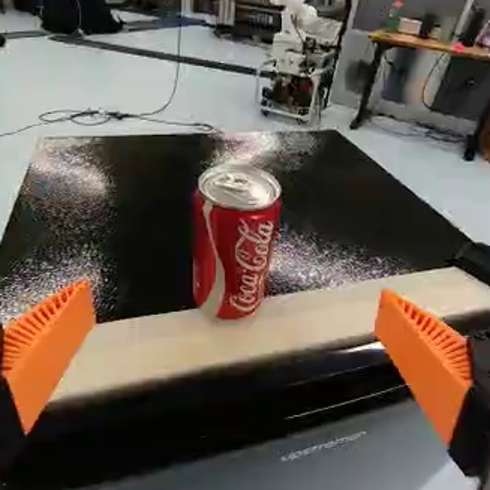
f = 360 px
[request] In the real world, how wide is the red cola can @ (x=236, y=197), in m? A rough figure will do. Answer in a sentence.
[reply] The width of the red cola can @ (x=236, y=197) is 0.05 metres.
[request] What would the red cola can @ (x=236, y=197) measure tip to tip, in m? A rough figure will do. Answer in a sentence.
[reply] Tip to tip, the red cola can @ (x=236, y=197) measures about 0.11 metres.
